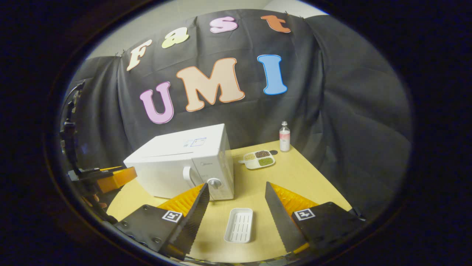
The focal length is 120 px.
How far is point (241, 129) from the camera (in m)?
0.76
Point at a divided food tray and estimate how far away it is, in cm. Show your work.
Position in the image: (259, 159)
Opposite edges: (241, 163), (273, 156)
Size in the image = √((273 - 241)² + (163 - 156)²) = 33 px
Physical size ≈ 17.6 cm
Depth = focal length × physical size / size in the image = 120 × 17.6 / 33 = 64.0 cm
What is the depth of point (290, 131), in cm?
77.1
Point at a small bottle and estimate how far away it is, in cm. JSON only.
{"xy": [284, 132], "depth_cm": 60.0}
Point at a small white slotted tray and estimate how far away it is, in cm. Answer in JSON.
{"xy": [240, 221], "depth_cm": 28.0}
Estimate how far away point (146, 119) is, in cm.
71.0
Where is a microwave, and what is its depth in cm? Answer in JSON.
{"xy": [182, 160], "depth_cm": 30.5}
